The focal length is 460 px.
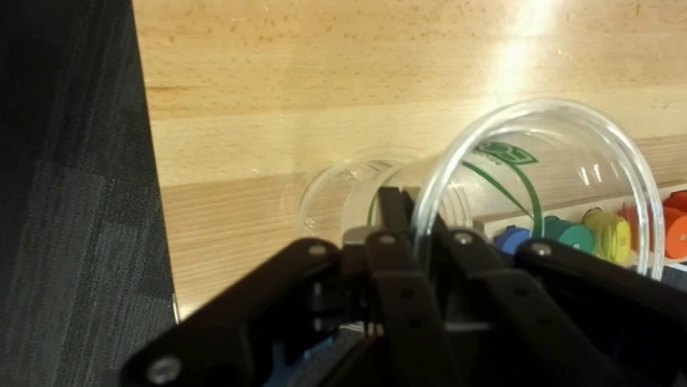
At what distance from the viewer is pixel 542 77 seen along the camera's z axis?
0.360 meters

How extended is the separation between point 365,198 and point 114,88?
3.146 ft

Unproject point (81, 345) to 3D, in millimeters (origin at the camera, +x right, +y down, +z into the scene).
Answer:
(-683, 395, 1174)

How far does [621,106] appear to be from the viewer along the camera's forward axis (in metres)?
0.387

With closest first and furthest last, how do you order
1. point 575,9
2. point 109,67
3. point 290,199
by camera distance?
point 290,199 < point 575,9 < point 109,67

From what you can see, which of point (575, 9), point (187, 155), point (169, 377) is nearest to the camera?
point (169, 377)

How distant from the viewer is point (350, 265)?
127 millimetres

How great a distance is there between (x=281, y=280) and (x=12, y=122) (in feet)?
3.891

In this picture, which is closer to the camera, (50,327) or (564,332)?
(564,332)

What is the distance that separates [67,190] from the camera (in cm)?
108.4

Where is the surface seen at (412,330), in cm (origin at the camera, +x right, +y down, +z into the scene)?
(1.3, 2.6, 8.8)

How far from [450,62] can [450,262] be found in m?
0.244

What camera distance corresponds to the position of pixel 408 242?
0.428 feet

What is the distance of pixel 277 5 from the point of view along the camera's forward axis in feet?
0.963

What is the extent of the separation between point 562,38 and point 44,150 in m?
1.111

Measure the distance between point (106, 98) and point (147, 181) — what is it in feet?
0.711

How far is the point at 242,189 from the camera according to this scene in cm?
31.2

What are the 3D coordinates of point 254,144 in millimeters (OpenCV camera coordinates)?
(-60, -33, 307)

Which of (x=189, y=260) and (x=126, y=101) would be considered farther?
(x=126, y=101)

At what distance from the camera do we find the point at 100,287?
3.792ft

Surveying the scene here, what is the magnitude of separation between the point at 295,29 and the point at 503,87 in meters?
0.165

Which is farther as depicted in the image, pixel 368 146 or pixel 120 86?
pixel 120 86

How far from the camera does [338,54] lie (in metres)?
0.311
